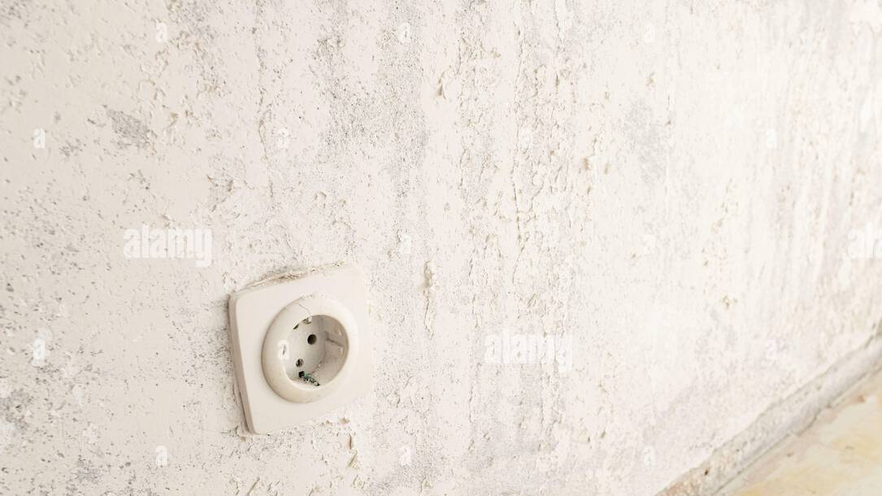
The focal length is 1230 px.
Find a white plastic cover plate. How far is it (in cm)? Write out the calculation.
Location: (301, 347)
Edge pixels: (254, 432), (344, 267)
Apparent size = √((344 − 254)² + (432 − 267)²) = 188 px
True size ≈ 10.3 cm
Distance from the camera = focal length × true size / apparent size = 1230 × 10.3 / 188 = 67.4 cm
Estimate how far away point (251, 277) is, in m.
0.659
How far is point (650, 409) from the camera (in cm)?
94.9
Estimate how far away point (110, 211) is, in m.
0.606
